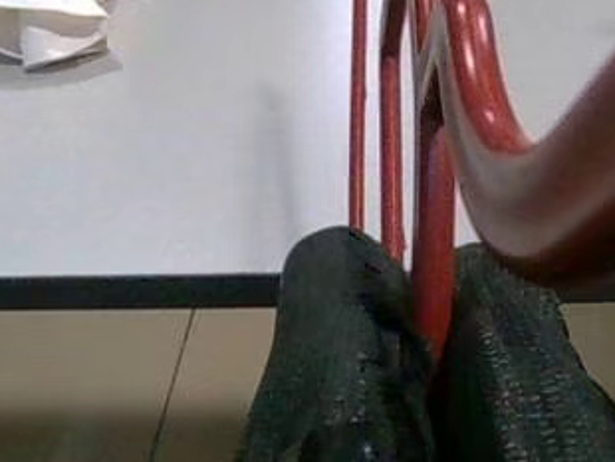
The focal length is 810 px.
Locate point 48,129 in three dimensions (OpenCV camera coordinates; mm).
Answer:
(-122, -48, 382)

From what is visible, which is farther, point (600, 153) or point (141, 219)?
point (141, 219)

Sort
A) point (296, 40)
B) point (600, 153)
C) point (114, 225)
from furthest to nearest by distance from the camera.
point (296, 40) > point (114, 225) > point (600, 153)

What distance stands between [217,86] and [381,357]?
0.355 metres

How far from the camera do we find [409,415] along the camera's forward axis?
0.063m

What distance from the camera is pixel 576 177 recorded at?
5.5 cm

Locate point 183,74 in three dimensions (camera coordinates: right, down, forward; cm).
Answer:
(-6.5, -8.2, 42.1)

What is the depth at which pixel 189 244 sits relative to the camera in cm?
29.9

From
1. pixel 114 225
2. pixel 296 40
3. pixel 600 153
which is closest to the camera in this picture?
pixel 600 153

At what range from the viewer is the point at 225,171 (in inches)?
13.33

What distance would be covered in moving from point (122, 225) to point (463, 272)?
249mm

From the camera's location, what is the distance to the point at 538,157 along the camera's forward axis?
6.1 cm

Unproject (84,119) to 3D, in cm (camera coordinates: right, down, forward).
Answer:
(-10.6, -5.3, 38.7)

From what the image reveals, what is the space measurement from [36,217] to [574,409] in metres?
0.288

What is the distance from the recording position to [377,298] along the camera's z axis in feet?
0.242

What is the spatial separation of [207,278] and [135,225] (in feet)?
0.150

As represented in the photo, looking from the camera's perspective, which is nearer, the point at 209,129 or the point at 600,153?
the point at 600,153

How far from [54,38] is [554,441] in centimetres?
42.0

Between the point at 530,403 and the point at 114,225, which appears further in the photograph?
the point at 114,225

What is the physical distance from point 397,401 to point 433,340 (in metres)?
0.013

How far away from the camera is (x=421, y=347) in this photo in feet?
0.236

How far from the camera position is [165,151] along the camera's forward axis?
1.168 ft

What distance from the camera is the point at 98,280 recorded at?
0.287 m
